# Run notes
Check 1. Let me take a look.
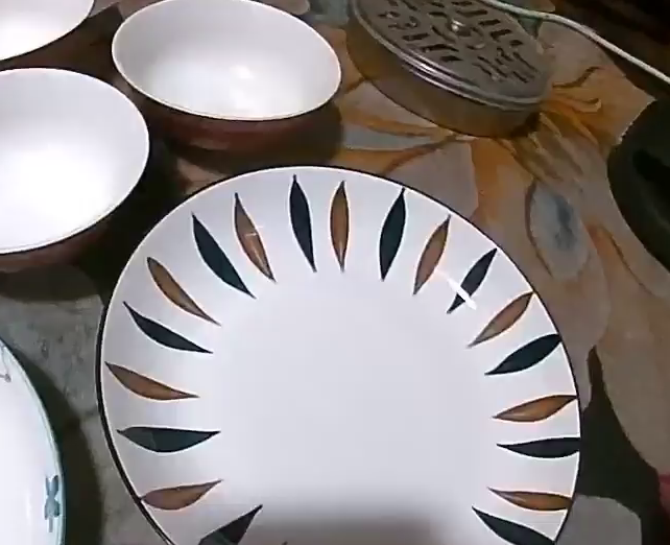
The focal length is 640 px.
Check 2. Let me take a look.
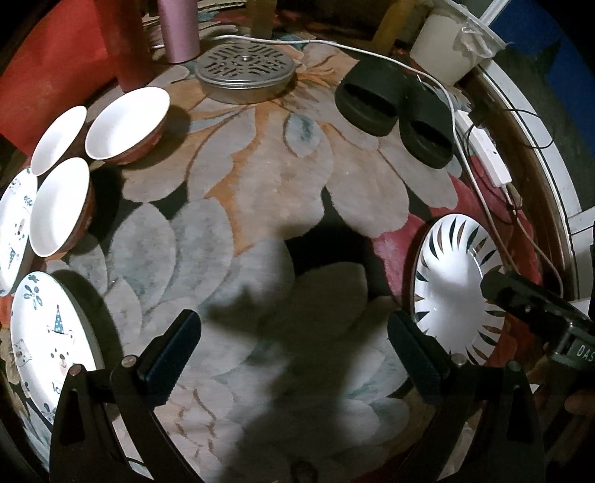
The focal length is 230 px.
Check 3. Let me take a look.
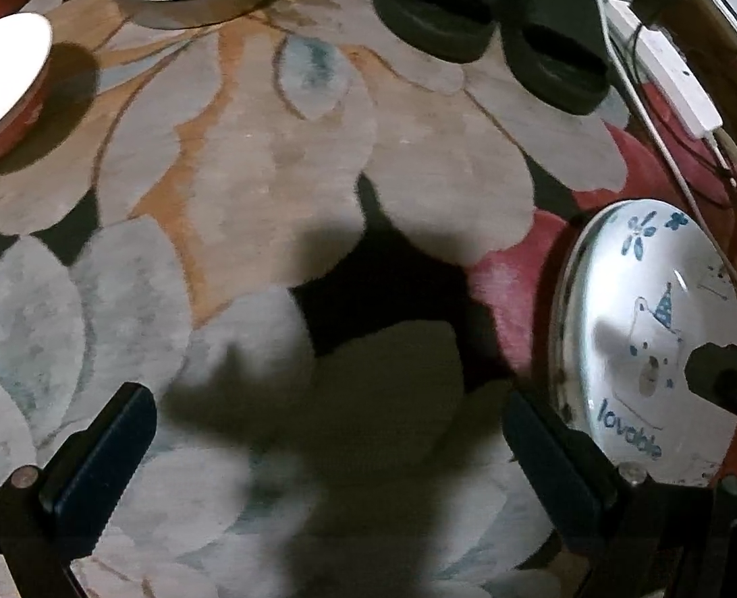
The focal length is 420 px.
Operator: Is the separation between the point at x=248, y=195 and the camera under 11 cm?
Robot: nope
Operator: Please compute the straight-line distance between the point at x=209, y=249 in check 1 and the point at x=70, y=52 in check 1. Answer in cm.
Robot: 13.6 cm
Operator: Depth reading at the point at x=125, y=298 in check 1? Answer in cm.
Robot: 23.2 cm
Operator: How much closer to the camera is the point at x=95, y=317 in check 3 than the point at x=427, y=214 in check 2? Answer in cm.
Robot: 9.1 cm
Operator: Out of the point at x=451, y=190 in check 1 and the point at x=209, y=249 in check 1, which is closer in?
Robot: the point at x=209, y=249 in check 1
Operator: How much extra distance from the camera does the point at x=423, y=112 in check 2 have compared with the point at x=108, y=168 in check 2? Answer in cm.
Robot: 5.9 cm
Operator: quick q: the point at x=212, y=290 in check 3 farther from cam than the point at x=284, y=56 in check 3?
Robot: nope
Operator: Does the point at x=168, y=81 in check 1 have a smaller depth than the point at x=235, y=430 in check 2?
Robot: nope
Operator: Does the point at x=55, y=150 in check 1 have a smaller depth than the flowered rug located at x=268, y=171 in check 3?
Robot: nope
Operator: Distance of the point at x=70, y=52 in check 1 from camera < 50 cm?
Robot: yep
